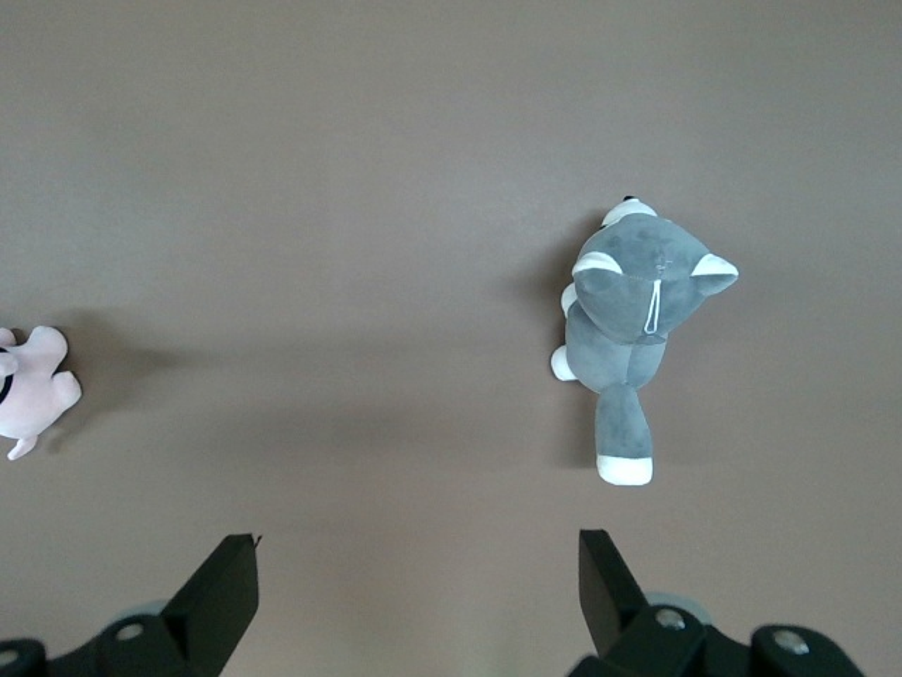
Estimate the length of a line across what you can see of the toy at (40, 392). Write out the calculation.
Real size ~ 11.4 cm
Edge pixels: (40, 327), (40, 432)
Size in pixels = 432 - 327 = 105 px
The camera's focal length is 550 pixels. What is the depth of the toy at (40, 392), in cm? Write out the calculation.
Distance = focal length * real size / size in pixels = 550 * 11.4 / 105 = 59.7 cm
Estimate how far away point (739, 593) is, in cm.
65.5
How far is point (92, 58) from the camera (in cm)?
57.4
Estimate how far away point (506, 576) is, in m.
0.654
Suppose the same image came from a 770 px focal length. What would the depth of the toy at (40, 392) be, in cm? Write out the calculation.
Distance = focal length * real size / size in pixels = 770 * 11.4 / 105 = 83.6 cm
